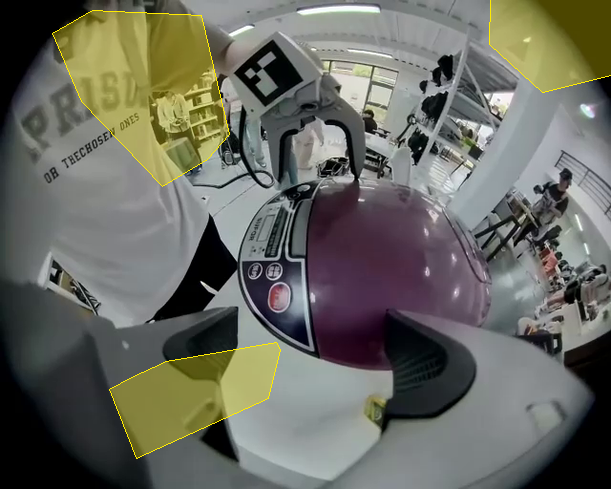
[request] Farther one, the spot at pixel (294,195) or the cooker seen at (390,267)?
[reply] the spot at pixel (294,195)
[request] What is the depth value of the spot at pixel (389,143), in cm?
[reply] roughly 143.6 cm
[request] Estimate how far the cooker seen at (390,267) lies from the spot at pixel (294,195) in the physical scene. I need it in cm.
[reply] roughly 14.6 cm
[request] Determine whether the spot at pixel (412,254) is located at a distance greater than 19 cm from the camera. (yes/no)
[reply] no
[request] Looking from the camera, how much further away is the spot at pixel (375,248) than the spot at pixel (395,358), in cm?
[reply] roughly 5.7 cm
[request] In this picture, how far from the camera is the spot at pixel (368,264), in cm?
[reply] roughly 11.2 cm
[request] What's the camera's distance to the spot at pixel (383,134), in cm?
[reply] roughly 197.0 cm
